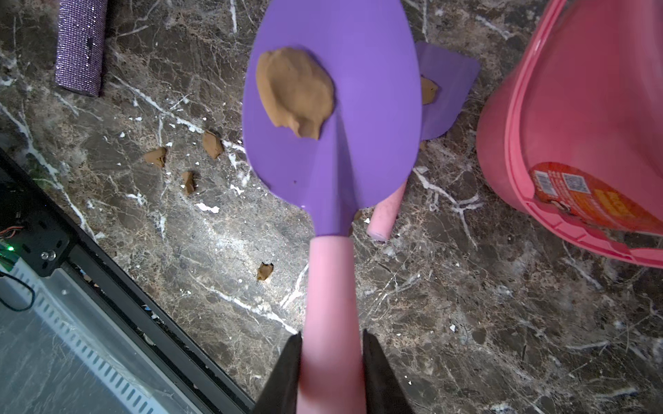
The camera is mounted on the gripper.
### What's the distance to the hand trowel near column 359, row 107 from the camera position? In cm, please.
9.3 centimetres

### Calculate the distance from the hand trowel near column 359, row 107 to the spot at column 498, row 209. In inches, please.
9.8 inches

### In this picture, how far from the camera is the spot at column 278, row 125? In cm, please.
9.1 centimetres

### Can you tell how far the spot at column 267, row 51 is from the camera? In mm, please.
88 millimetres

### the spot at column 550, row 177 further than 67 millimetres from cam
yep

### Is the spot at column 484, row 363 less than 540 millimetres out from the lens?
yep

